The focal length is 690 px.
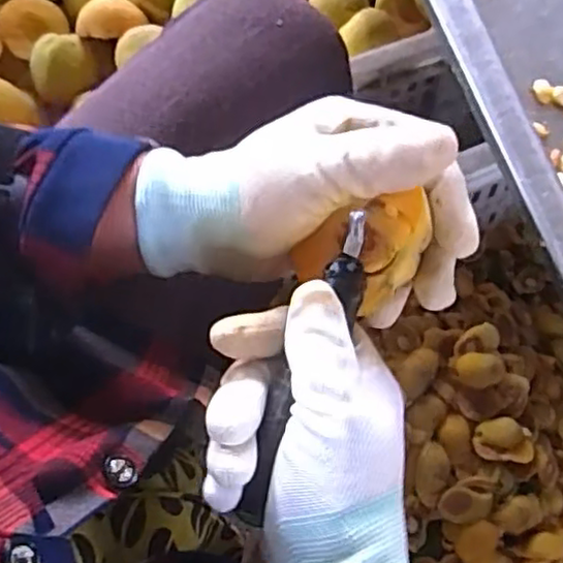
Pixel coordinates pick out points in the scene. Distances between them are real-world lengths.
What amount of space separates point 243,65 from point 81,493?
0.27 metres

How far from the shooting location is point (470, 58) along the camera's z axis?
393 millimetres

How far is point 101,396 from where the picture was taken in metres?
0.35

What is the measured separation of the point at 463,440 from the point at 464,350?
2.89 inches

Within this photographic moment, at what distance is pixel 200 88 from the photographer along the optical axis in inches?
16.94

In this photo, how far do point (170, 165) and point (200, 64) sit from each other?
0.14 m

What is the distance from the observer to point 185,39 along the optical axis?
1.447 feet

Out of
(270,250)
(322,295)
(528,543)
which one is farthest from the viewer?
(528,543)

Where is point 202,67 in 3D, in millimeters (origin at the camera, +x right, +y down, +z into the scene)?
(-45, -123, 433)

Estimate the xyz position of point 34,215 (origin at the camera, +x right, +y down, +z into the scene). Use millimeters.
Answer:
(-104, -25, 307)

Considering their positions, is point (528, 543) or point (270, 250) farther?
point (528, 543)

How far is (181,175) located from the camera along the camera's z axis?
0.31 metres

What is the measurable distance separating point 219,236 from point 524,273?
458 mm

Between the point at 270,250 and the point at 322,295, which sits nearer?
the point at 322,295

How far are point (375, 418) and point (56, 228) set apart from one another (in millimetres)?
159

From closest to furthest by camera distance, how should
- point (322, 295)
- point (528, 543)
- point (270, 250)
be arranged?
point (322, 295) → point (270, 250) → point (528, 543)

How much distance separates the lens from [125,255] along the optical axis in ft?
1.08

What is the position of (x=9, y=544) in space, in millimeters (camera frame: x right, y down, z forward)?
(-86, 84, 215)

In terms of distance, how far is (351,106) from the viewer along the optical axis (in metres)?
0.30

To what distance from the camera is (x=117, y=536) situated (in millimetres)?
306

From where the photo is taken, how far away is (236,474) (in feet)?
0.84

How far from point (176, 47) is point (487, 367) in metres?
0.33
